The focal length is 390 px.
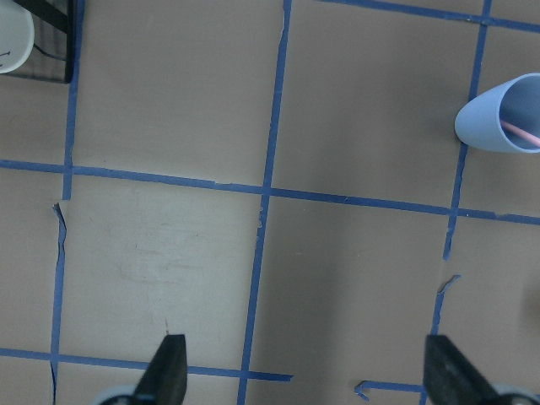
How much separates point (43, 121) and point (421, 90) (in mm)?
460

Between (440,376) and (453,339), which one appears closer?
(440,376)

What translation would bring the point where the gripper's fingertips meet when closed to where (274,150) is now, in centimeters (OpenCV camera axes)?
(-1.1, -12.2, 32.0)

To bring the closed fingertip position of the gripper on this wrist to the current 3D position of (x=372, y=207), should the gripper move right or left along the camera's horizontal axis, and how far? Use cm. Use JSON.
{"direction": "right", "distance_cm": 11.3}

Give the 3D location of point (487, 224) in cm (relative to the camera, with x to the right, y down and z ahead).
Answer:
(27.5, 3.0, 50.2)

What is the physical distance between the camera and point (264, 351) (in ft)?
1.66

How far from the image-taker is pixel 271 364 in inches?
19.95

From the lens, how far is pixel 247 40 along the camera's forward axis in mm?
467

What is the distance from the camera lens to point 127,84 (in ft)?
1.53

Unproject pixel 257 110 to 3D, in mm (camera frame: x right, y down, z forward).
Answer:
(-19, -112, 475)

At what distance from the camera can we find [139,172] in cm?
47.6

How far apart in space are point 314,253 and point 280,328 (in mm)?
107

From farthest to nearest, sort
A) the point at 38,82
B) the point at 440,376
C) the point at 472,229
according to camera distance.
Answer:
the point at 472,229 → the point at 38,82 → the point at 440,376

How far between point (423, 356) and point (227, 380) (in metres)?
0.26

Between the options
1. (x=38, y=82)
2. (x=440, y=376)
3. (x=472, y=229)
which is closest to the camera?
(x=440, y=376)

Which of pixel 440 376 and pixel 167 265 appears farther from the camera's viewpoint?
pixel 167 265

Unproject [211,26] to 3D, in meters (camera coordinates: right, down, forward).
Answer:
(-0.074, -0.208, 0.463)

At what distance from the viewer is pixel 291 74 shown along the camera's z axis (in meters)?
0.47

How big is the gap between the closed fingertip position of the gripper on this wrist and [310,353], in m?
0.38

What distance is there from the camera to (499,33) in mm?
480

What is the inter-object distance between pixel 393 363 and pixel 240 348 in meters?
0.20

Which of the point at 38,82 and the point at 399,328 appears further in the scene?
the point at 399,328

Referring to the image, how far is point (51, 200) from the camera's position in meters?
0.47

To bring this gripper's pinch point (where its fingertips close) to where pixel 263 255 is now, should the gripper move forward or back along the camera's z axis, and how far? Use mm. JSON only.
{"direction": "forward", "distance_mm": 332}

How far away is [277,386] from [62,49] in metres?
0.49

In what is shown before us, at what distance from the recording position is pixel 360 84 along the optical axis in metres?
0.48

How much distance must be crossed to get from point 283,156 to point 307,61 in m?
0.12
